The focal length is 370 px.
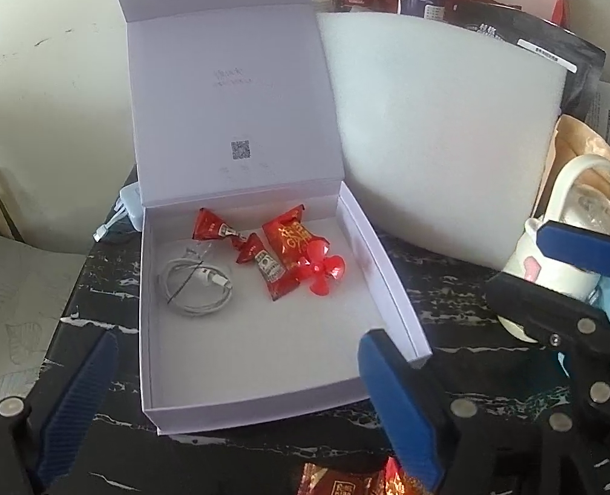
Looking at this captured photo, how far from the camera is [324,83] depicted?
0.39 meters

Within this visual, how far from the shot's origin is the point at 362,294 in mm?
376

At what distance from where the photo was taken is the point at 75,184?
680 mm

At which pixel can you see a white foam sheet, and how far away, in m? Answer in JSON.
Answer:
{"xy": [433, 128], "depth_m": 0.352}

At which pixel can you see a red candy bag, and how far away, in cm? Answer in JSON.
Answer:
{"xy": [287, 251], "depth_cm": 38.4}

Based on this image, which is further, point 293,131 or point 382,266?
point 293,131

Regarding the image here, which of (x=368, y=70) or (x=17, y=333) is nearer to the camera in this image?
(x=368, y=70)

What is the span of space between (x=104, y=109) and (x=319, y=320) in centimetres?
53.3

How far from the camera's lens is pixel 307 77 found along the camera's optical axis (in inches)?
15.24

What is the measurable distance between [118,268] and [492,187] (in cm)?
41.7

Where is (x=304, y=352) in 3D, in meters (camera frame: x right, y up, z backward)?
(0.002, -0.094, -0.328)

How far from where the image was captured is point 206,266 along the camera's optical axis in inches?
13.73

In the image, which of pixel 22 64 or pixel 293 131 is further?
pixel 22 64

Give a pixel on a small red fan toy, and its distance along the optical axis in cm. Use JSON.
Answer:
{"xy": [322, 271], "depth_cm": 36.4}

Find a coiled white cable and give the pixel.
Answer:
(192, 285)

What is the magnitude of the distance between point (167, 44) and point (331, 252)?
297 mm

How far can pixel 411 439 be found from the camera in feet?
0.26

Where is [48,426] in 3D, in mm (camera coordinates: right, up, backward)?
(-53, -40, -59)

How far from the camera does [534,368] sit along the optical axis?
0.33 meters

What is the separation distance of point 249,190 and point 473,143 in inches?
9.54

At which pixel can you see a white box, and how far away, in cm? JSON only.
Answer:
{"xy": [252, 413], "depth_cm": 26.1}

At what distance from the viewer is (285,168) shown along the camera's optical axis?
39.1 centimetres
